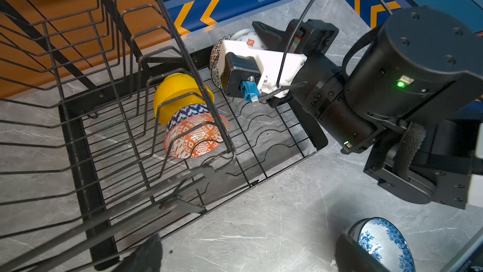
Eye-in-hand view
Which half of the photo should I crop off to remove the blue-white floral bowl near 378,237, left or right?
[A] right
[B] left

[A] right

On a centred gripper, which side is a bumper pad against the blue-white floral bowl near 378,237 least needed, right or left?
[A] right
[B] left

[B] left

